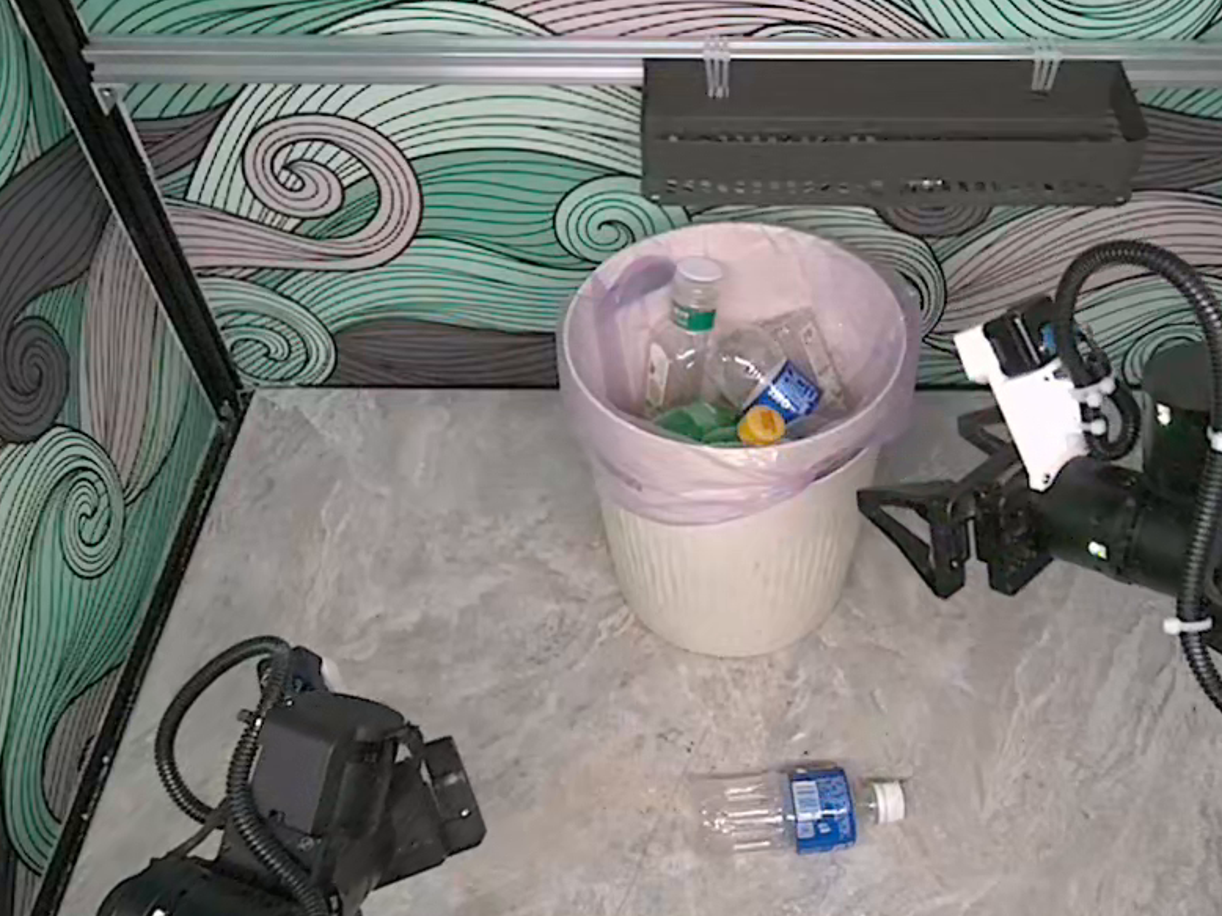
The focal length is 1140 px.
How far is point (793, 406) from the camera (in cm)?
91.3
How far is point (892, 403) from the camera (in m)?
0.831
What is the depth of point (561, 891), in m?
0.889
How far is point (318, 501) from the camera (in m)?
1.143
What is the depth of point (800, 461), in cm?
79.6
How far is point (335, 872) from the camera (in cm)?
56.1
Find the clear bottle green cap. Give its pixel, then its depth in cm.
(688, 374), 97.1 cm
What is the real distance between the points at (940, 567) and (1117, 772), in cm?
45.4
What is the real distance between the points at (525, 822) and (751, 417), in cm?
38.8
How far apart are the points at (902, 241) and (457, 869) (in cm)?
71.3
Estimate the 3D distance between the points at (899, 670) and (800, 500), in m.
0.266
